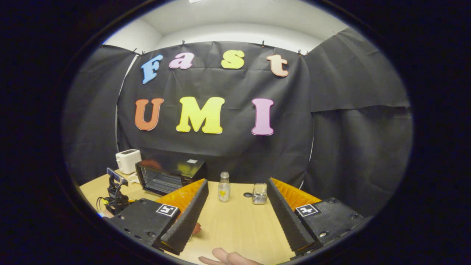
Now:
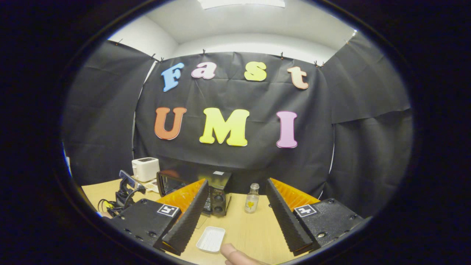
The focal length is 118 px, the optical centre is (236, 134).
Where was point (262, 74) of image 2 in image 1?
[240, 61]
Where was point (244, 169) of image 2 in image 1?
[220, 156]
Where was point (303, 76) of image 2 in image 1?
[283, 64]
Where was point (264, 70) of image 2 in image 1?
[242, 57]
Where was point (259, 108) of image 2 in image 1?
[234, 96]
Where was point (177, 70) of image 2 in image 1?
[156, 62]
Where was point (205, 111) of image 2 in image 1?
[181, 100]
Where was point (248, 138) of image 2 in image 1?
[223, 125]
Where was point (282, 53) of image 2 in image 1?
[263, 42]
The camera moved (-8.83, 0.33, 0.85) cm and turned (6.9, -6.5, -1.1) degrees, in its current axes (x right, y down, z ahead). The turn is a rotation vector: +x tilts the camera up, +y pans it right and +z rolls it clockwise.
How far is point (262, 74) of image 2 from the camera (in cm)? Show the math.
In image 1: (240, 61)
Lens distortion: too large to triangulate
Depth by eye ≈ 92.3 cm
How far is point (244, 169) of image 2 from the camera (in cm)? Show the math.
In image 1: (220, 156)
Lens distortion: too large to triangulate
Depth by eye ≈ 82.9 cm
